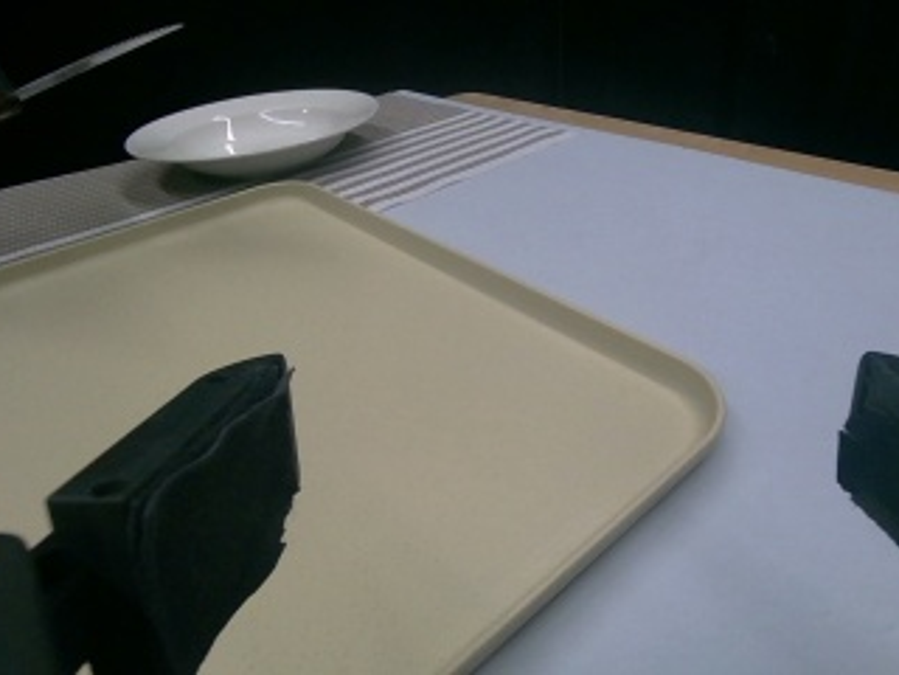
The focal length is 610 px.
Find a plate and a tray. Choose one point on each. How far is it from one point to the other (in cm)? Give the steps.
Plate: at (254, 130), depth ~ 57.0 cm
Tray: at (341, 367), depth ~ 27.3 cm
Gap in the image plane ~ 26.5 cm
Depth gap = 57.0 - 27.3 = 29.7 cm
Distance = sqrt(gap in the image plane**2 + depth gap**2) = sqrt(26.5**2 + 29.7**2) = 39.8 cm
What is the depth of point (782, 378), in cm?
25.5
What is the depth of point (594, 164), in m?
0.478
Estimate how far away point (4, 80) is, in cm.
32.5
